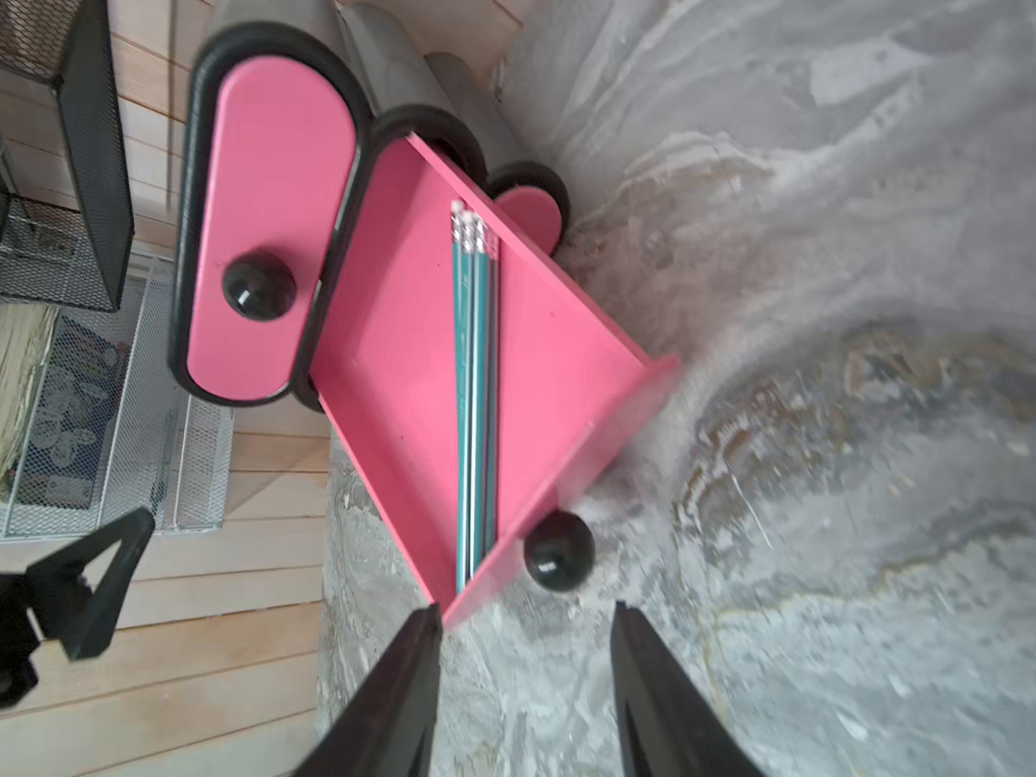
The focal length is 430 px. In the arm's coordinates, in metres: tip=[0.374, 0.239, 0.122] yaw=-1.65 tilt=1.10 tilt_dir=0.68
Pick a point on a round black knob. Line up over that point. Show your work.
Round black knob: pixel (258, 284)
Going straight down, the gripper lands at: (775, 580)
Gap right in the picture ~ -0.139 m
Gap up in the picture ~ 0.113 m
Picture right, in the arm's axes = (cos(yaw), sin(yaw)) = (cos(-1.65), sin(-1.65)) = (-0.079, -0.997)
Picture up, in the arm's axes = (-sin(yaw), cos(yaw)) = (0.997, -0.079)
Move = gap right * picture right + gap up * picture up = -0.139 * (-0.079, -0.997) + 0.113 * (0.997, -0.079) = (0.124, 0.130) m
New position = tip + move = (0.374, 0.239) + (0.124, 0.130) = (0.498, 0.369) m
Length of the move = sqrt(0.124**2 + 0.130**2) = 0.180 m
Lined up before moving (within 0.02 m)? 0.180 >= 0.02, so no
